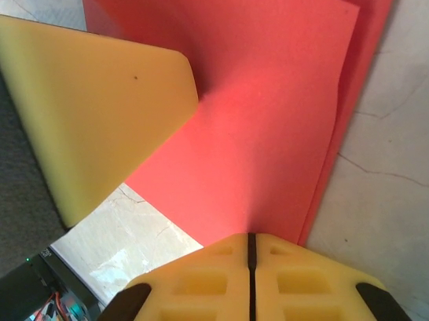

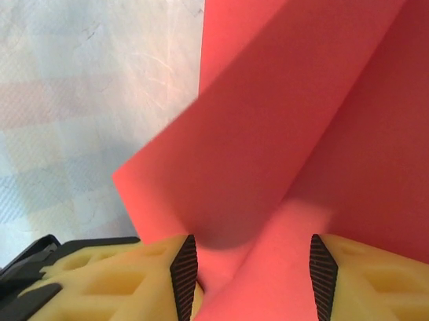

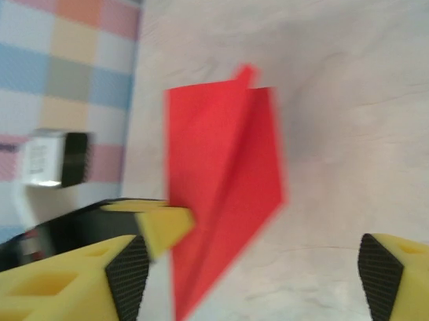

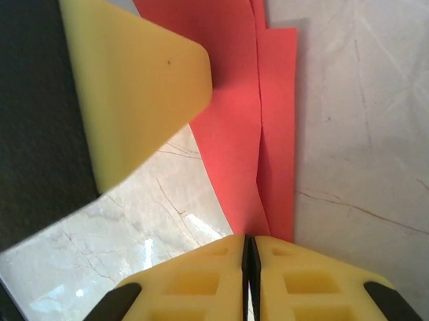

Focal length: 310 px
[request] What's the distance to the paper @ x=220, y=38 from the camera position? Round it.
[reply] Roughly 8 centimeters from the viewpoint.
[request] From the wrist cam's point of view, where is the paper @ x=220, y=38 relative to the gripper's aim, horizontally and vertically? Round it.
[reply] Correction is 1 centimeter left and 6 centimeters up.
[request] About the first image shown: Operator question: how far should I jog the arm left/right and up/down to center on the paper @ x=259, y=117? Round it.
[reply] 0 centimeters right and 4 centimeters up, roughly.
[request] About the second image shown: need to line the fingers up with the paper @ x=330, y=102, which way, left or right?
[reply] My answer: right.
